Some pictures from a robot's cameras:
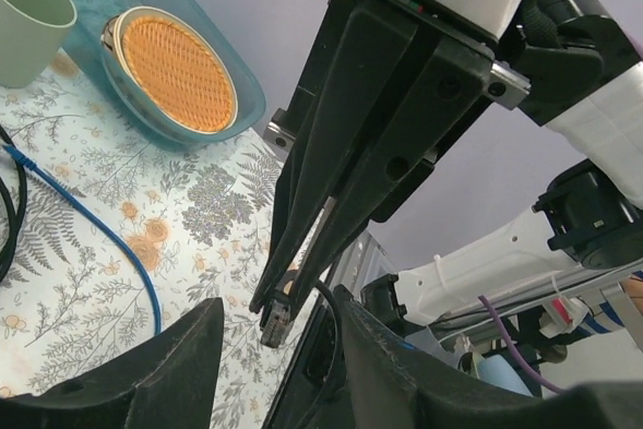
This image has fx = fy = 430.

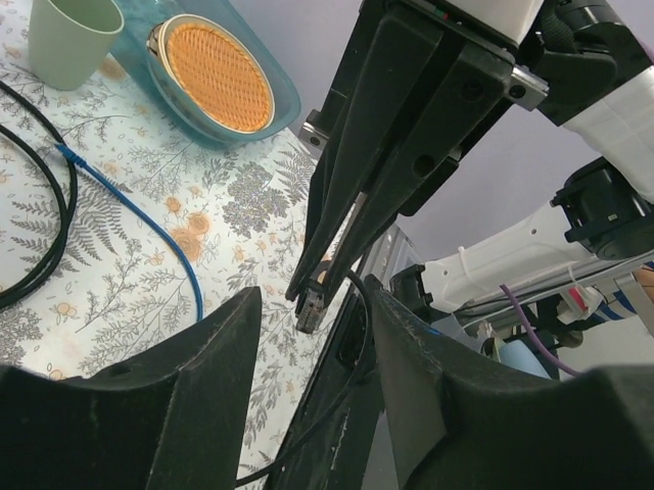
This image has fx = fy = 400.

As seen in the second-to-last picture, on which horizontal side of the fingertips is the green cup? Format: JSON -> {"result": "left"}
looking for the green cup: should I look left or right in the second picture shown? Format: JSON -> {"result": "left"}
